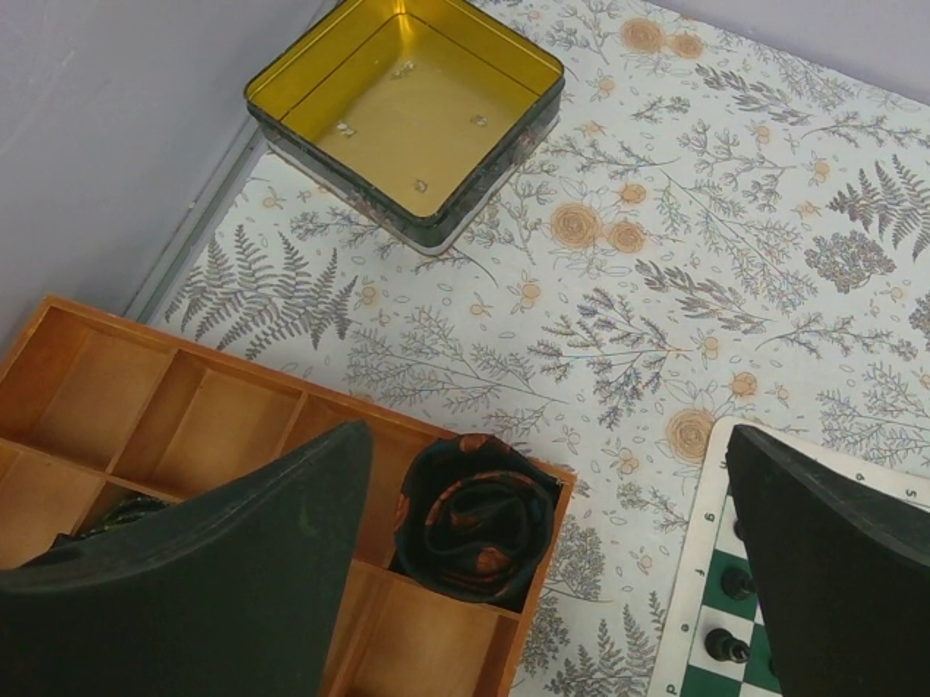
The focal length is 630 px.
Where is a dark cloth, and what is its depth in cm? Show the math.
Pixel: (473, 519)
Edges: (445, 593), (503, 442)
Size in pixels = sqrt((503 - 445)^2 + (593 - 442)^2) = 162 px
Real size ≈ 8.6 cm
Depth = focal length * real size / size in pixels = 630 * 8.6 / 162 = 33.4 cm
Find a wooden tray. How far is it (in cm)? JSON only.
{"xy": [154, 425], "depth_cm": 38.2}
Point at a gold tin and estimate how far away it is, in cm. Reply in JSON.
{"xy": [404, 103], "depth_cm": 50.4}
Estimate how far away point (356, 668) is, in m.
0.369
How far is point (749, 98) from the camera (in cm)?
54.2
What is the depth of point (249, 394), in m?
0.419
